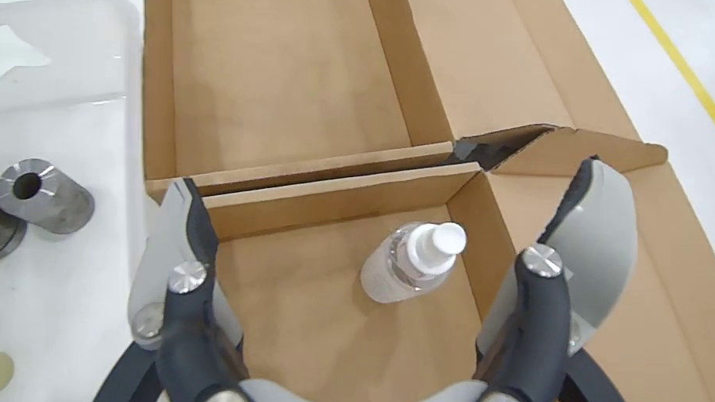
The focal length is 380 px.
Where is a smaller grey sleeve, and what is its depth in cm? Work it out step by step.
Pixel: (45, 199)
Edge pixels: (5, 171), (82, 227)
Size in the image = √((82 − 5)² + (227 − 171)²) = 95 px
Physical size ≈ 5.9 cm
Depth = focal length × physical size / size in the image = 380 × 5.9 / 95 = 23.6 cm
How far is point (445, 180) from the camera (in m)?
0.277
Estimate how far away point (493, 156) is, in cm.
28.0
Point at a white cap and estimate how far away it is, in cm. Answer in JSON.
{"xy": [440, 244], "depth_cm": 17.1}
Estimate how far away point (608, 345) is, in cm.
26.5
